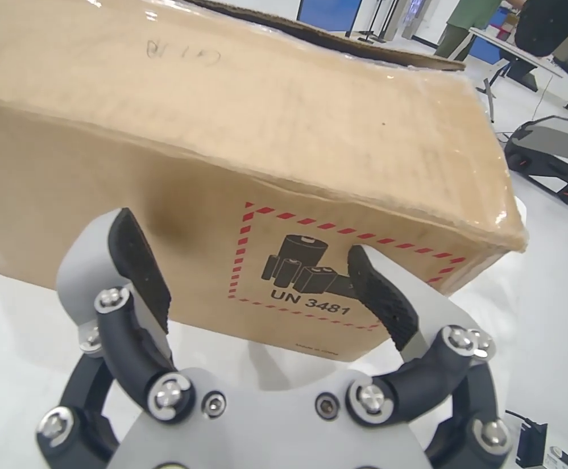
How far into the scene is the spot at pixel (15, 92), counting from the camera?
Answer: I'd estimate 8.7 centimeters.
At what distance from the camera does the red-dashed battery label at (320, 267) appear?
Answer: About 13.2 centimeters.
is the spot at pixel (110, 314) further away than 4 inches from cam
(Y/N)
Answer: N
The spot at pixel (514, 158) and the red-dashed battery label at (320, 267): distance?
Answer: Roughly 271.6 centimeters.
